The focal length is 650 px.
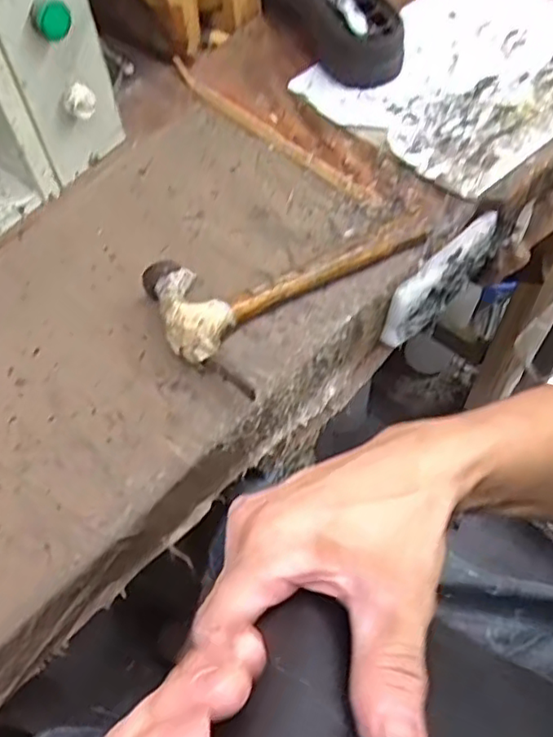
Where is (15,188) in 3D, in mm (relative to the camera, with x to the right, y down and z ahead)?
(-244, -166, 617)

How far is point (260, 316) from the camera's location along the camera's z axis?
1.745 ft

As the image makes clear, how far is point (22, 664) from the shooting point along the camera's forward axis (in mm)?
436

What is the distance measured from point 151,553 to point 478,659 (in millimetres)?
307

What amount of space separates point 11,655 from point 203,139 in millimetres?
492

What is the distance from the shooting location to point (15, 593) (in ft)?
1.38

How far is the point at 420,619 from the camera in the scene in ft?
0.67

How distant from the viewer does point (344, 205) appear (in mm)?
601

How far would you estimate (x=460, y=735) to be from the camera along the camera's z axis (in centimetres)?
20.4

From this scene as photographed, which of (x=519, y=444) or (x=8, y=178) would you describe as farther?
(x=8, y=178)

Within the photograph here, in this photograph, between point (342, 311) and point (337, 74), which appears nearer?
point (342, 311)

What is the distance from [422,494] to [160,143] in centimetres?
51.7

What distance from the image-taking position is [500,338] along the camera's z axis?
1022 millimetres

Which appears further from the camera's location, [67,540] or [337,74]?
[337,74]

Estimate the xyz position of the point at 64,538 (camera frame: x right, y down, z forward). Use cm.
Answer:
(-14.8, 11.9, 43.8)

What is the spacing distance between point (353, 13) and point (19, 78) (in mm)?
335

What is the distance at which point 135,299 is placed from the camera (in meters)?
0.55

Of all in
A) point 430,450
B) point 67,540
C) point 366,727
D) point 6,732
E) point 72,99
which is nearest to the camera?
point 366,727

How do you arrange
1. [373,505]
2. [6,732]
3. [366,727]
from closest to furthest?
[366,727] < [373,505] < [6,732]

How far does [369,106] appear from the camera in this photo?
0.66 m

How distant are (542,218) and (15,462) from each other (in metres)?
0.56

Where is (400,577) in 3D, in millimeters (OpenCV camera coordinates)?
(42, 71, 213)

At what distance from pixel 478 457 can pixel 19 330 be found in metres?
0.41
